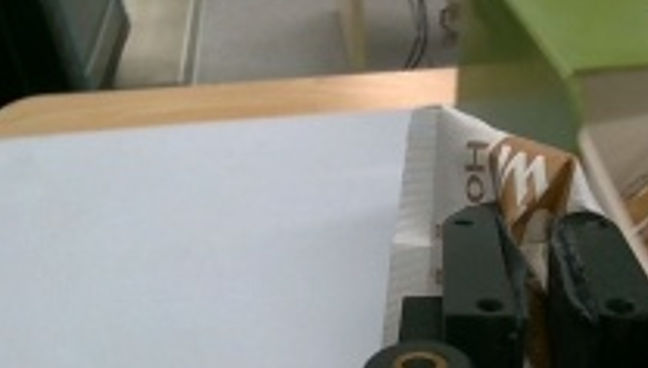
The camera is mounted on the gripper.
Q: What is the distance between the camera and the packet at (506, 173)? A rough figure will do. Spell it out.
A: Fourteen centimetres
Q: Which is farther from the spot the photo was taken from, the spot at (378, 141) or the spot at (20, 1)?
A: The spot at (20, 1)
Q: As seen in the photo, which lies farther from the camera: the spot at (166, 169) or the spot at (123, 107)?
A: The spot at (123, 107)
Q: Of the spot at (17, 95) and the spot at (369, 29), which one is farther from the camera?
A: The spot at (369, 29)
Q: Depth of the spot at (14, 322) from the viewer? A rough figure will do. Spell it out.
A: Thirty-one centimetres
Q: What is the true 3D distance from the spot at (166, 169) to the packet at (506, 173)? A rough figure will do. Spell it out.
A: Twenty-nine centimetres
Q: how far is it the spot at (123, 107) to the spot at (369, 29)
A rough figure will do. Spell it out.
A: One hundred fifty-four centimetres
